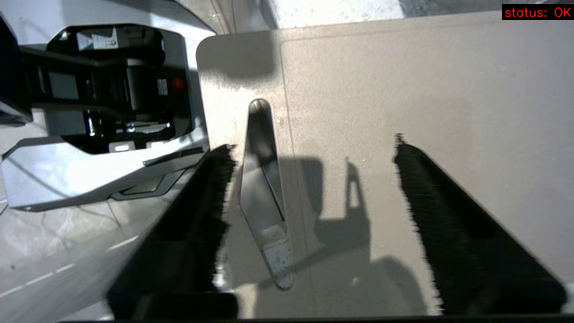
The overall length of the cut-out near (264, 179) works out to 13 centimeters.
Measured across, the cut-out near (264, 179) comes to 3 centimeters.
